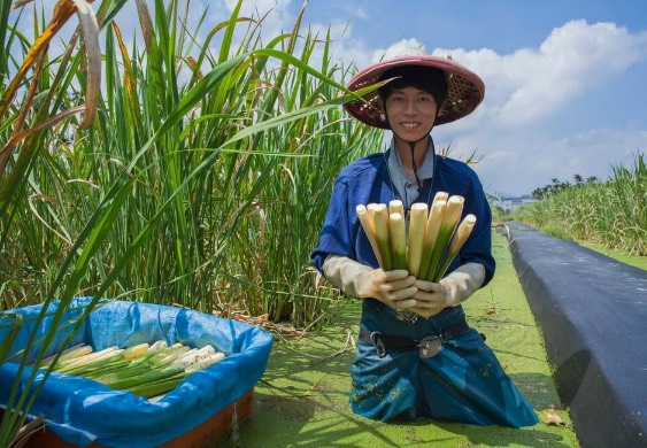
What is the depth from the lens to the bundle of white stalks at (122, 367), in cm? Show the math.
Opposite edges: (43, 360), (222, 360)
Actual span across the line of sight ≈ 35.0 cm
Apparent span = 222 − 43 = 179 px
Focal length ≈ 540 px
Depth = focal length × actual span / apparent span = 540 × 35.0 / 179 = 105.6 cm
